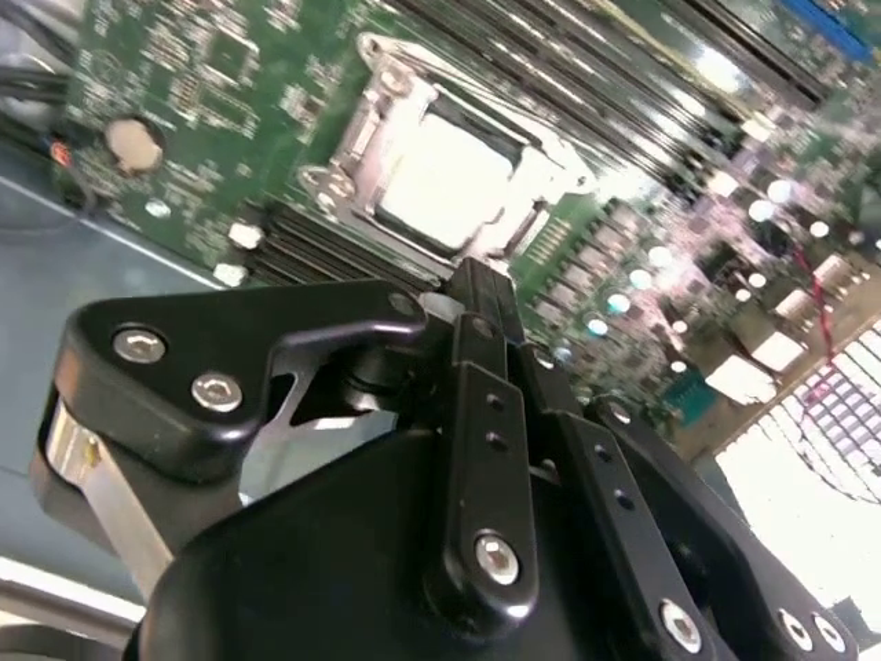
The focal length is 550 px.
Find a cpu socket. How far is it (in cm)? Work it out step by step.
Pixel: (442, 171)
Edges: (401, 254), (489, 88)
Apparent span = √((489 - 401)² + (254 - 88)²) = 188 px
Physical span ≈ 7.5 cm
Distance = focal length · physical span / apparent span = 550 · 7.5 / 188 = 21.9 cm
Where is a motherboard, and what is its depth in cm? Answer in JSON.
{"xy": [658, 161], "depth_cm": 21.1}
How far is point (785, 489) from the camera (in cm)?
20.7
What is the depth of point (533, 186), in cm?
21.4
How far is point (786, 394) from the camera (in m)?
0.225
